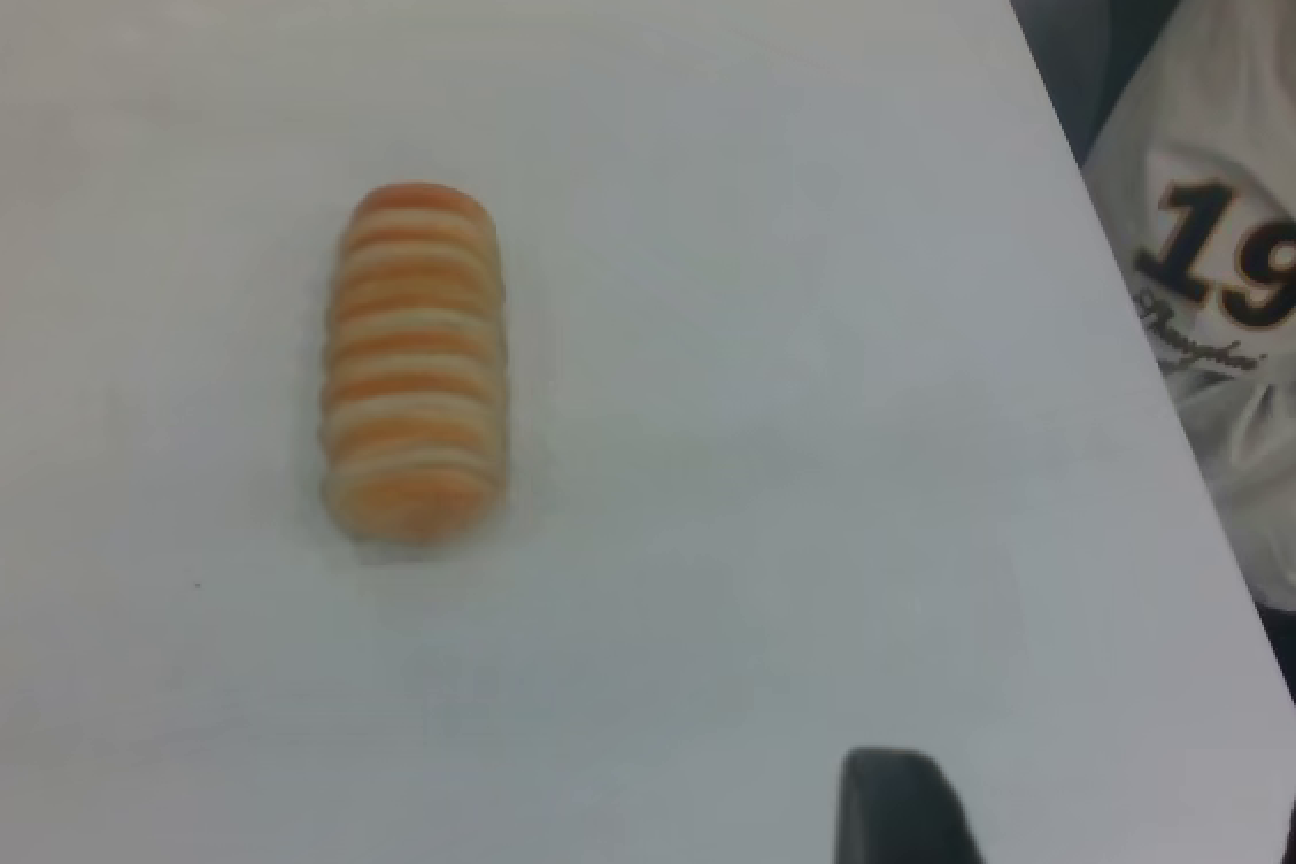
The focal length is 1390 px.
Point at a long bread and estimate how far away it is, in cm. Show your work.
Position in the image: (414, 364)
Edge pixels: (322, 364), (506, 364)
Size in pixels = 506 - 322 = 184 px
True size ≈ 6.4 cm
Distance from the camera = focal length * true size / size in pixels = 1390 * 6.4 / 184 = 48.3 cm
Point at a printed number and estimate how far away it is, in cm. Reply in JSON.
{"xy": [1214, 283], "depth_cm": 65.6}
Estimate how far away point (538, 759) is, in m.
0.44
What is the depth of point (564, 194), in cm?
56.0
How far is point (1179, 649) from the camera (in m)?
0.47
